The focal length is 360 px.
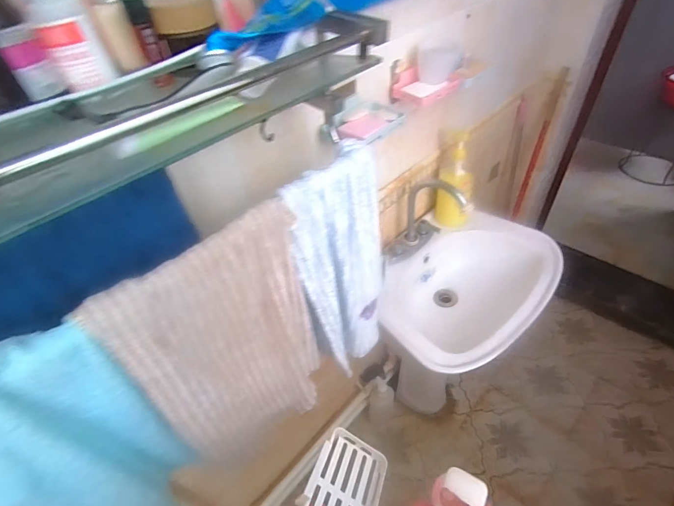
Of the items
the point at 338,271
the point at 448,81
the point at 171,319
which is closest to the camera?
the point at 171,319

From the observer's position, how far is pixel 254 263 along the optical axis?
0.414 metres

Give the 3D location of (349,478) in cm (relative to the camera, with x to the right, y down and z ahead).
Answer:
(1.4, 26.4, 41.8)

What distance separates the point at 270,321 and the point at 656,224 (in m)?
2.035

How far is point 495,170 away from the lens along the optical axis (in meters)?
1.249

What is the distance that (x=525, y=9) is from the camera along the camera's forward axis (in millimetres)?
882

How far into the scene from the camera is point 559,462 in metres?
1.231

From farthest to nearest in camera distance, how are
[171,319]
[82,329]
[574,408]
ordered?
[574,408] > [171,319] > [82,329]

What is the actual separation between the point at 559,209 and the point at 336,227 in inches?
70.53

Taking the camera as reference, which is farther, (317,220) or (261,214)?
(317,220)

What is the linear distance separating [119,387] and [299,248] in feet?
0.784

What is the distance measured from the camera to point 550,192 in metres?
1.536

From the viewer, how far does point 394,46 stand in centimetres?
63.1

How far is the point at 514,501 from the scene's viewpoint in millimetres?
1149

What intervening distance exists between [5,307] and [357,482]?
0.407 m

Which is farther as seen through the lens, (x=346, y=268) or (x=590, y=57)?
(x=590, y=57)

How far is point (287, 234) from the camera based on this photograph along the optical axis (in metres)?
0.426

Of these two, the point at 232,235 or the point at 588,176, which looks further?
the point at 588,176

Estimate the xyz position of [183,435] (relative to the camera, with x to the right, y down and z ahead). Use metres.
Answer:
(-0.189, 0.224, 0.439)

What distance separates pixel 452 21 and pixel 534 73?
1.767 ft

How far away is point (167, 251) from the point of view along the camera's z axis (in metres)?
0.425

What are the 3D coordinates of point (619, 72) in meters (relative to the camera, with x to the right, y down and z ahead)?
(1.531, -0.979, 1.930)

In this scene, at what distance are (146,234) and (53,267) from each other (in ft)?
0.289
